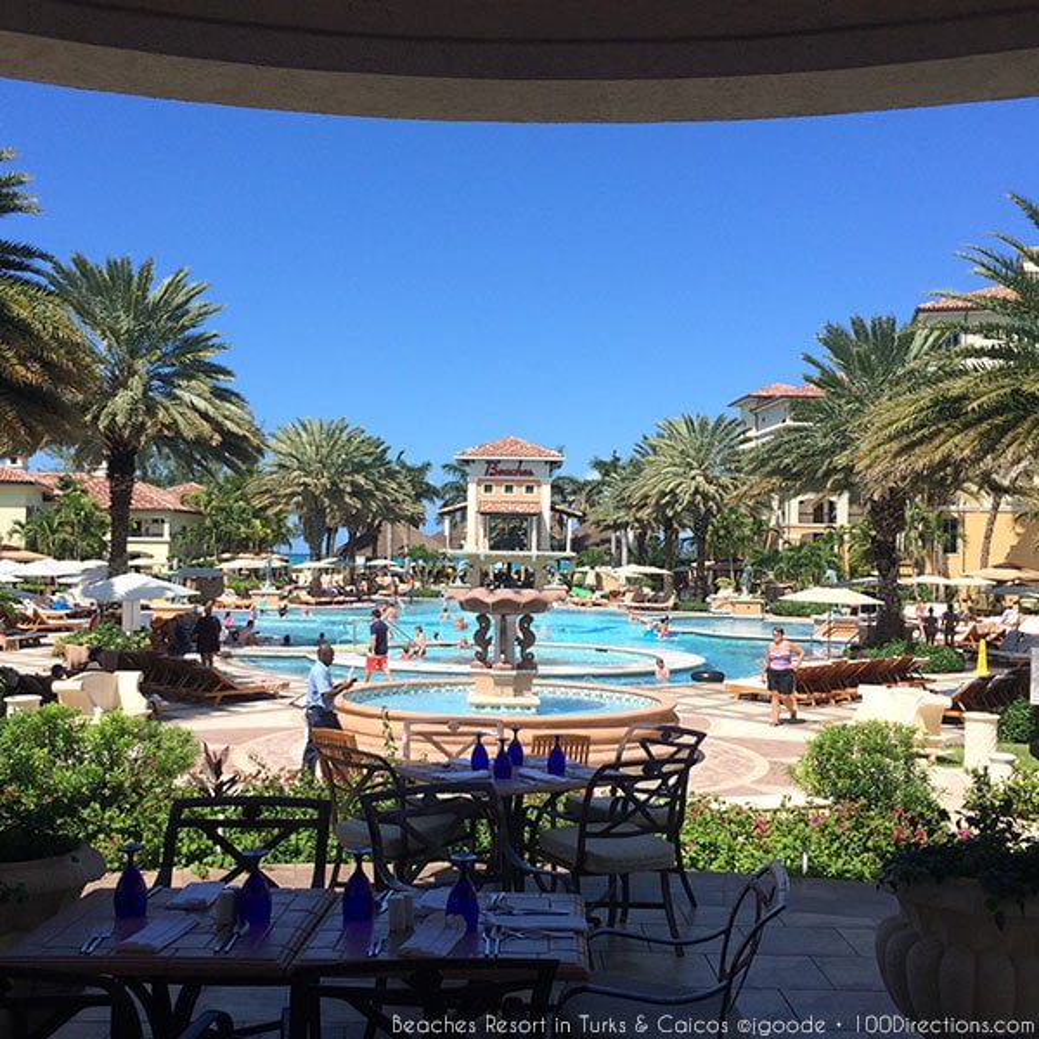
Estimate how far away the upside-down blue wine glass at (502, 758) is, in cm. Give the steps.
Edge pixels: (502, 738), (502, 779)
Physical span ~ 27.9 cm
Apparent span = 779 - 738 = 41 px
Focal length ~ 1020 px
Depth = focal length * physical span / apparent span = 1020 * 27.9 / 41 = 694.1 cm
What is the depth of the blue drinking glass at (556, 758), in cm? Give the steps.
Edge pixels: (556, 736), (556, 776)
Physical span ~ 27.7 cm
Apparent span = 776 - 736 = 40 px
Depth = focal length * physical span / apparent span = 1020 * 27.7 / 40 = 706.4 cm
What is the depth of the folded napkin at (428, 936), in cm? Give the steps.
Edge pixels: (402, 943), (460, 943)
Physical span ~ 21.1 cm
Apparent span = 460 - 402 = 58 px
Depth = focal length * physical span / apparent span = 1020 * 21.1 / 58 = 371.1 cm
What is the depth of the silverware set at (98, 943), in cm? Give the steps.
Edge pixels: (83, 954), (108, 929)
Physical span ~ 13.1 cm
Apparent span = sqrt((108 - 83)**2 + (954 - 929)**2) = 35 px
Depth = focal length * physical span / apparent span = 1020 * 13.1 / 35 = 381.8 cm
